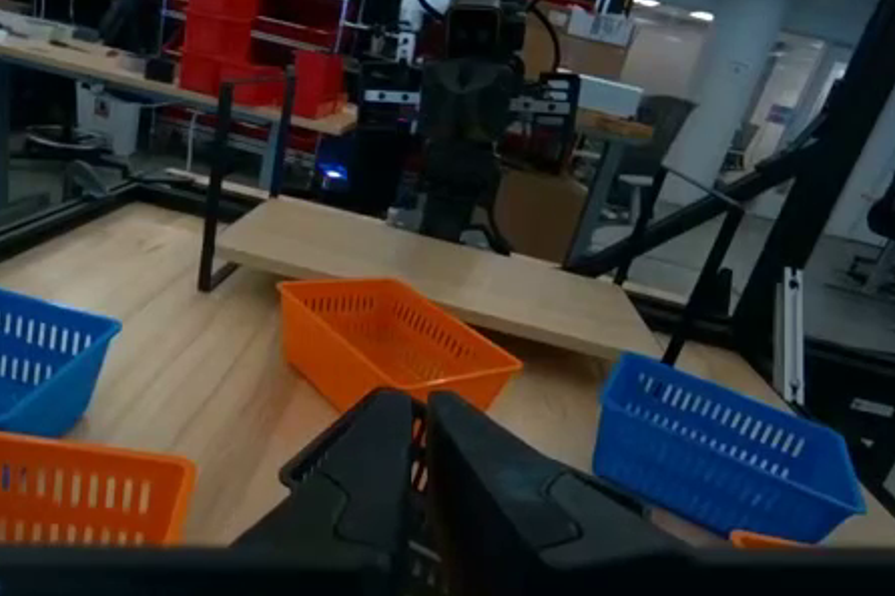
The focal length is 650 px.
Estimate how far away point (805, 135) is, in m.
0.670
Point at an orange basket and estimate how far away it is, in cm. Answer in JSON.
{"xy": [388, 338], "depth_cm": 54.3}
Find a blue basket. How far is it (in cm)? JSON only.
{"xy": [735, 464], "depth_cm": 38.9}
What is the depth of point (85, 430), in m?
0.370
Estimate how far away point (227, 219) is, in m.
0.762
